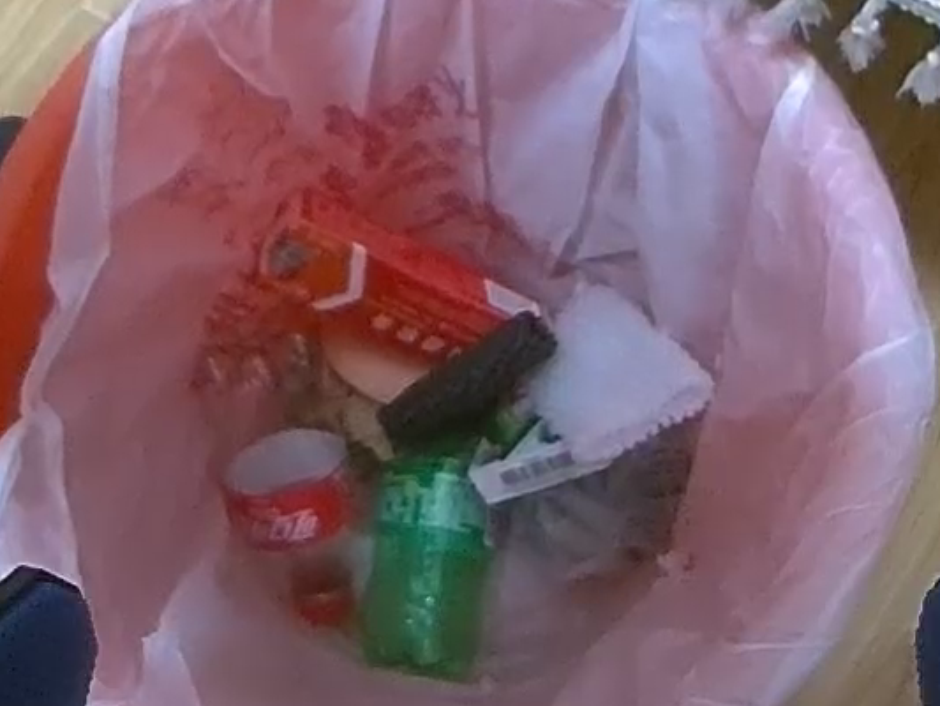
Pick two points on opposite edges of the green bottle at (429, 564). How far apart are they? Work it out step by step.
Physical size ≈ 6.1 cm
Edges: (366, 556), (488, 572)
Size in the image = √((488 − 366)² + (572 − 556)²) = 123 px
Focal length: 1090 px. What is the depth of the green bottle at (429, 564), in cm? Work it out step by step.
Depth = focal length × physical size / size in the image = 1090 × 6.1 / 123 = 54.1 cm
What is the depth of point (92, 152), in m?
0.341
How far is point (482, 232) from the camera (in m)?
0.542
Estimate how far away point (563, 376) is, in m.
0.481
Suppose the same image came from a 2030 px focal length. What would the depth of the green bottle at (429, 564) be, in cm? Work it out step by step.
Depth = focal length × physical size / size in the image = 2030 × 6.1 / 123 = 100.7 cm
